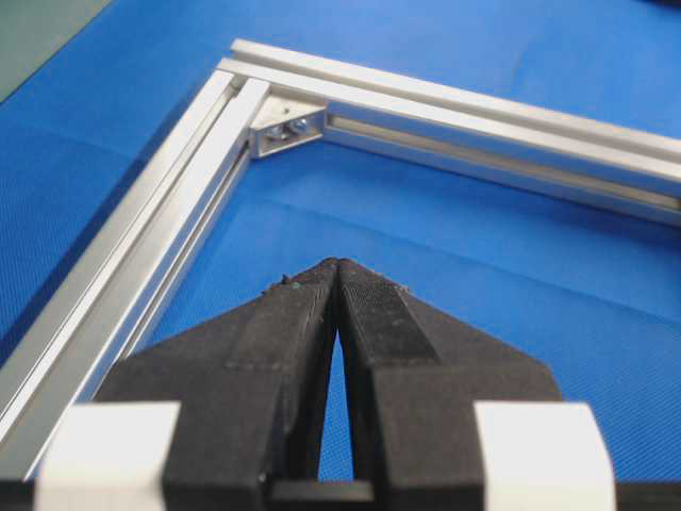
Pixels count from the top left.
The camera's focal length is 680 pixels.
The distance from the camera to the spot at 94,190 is 0.313 m.
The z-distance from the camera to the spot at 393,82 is 0.333 m.
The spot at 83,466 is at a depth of 0.065 m.
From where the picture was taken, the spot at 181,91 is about 0.364 m away.
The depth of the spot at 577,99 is 0.380 m.
